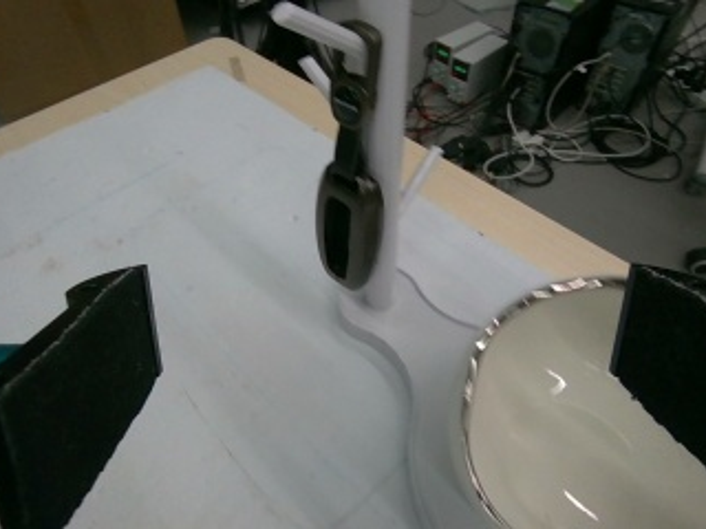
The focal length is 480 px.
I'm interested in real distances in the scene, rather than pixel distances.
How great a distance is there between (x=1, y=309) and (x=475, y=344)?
1.117ft

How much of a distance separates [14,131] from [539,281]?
0.565m

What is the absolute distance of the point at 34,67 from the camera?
1.588 m

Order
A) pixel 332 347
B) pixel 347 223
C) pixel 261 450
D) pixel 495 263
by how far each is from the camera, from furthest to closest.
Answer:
pixel 495 263, pixel 332 347, pixel 261 450, pixel 347 223

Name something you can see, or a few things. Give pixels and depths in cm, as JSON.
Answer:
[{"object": "key fob", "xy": [347, 221], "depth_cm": 24.7}]

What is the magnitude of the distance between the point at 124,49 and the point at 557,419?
1.981 m

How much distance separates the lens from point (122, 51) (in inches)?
68.77

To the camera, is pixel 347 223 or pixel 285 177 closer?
pixel 347 223

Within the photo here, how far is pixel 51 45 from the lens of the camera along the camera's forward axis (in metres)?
1.584

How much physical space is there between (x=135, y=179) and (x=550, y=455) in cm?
39.6

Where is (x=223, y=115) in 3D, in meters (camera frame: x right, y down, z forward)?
(-0.136, -0.156, 0.496)

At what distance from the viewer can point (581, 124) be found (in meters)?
1.526

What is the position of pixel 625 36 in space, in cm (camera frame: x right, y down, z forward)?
(76.3, -64.2, 136.9)

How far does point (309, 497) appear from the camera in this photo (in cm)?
26.0

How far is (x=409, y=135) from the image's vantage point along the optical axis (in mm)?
1573

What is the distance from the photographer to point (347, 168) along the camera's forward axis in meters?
0.228

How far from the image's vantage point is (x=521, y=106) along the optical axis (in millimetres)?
1501

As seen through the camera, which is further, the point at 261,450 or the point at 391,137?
the point at 261,450
